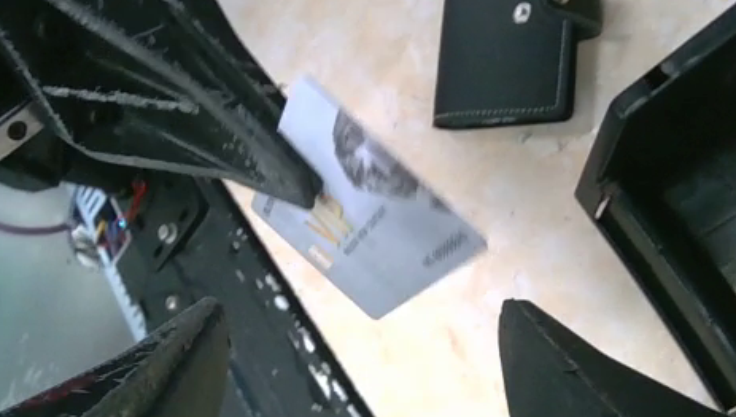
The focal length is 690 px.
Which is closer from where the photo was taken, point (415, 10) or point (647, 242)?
point (647, 242)

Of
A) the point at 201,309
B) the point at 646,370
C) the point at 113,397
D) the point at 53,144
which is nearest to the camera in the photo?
the point at 113,397

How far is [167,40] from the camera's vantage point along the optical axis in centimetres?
16.1

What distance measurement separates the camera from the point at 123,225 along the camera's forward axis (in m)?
0.541

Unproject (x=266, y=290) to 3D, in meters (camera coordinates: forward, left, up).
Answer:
(0.442, 0.065, -0.052)

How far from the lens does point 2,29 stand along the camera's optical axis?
16.9cm

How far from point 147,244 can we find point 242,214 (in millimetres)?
93

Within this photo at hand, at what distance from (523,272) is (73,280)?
0.406 m

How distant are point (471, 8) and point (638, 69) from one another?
0.091 meters

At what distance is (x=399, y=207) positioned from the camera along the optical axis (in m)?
0.154

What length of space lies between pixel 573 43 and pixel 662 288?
0.127 m

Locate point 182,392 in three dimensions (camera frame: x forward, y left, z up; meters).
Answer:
(0.113, 0.031, -0.030)

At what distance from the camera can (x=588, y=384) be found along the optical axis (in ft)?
0.309

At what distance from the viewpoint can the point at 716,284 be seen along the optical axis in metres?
0.266

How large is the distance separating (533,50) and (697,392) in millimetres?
170

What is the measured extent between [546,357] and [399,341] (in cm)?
26.9

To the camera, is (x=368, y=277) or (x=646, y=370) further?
(x=646, y=370)

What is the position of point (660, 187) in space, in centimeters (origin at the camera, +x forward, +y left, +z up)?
(29.4, -12.7, 0.9)

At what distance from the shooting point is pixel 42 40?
178mm

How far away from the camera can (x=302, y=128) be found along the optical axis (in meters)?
0.158

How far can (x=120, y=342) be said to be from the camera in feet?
1.727

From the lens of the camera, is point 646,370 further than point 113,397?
Yes

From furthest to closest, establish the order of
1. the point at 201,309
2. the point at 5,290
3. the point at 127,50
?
the point at 5,290
the point at 127,50
the point at 201,309
